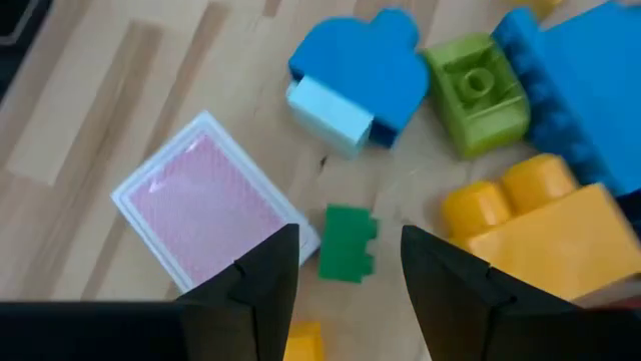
<question>Numbering the items starting from the image's left edge, which gets number 1, the pink-white card pack or the yellow block @ (564, 246)?</question>
<answer>the pink-white card pack</answer>
<question>Sorting by position in the frame with the highest in the image listed first, which of the pink-white card pack or the small green block @ (482, 104) comes first?</question>
<answer>the small green block</answer>
<question>If this photo were flipped top-to-bottom, which side of the pink-white card pack would the small green block @ (482, 104) be on: right or left?</question>
<answer>right</answer>
<question>If you swept your eyes down from the top edge of the picture, which of the small green block @ (482, 104) or the pink-white card pack would you come to first?</question>
<answer>the small green block</answer>
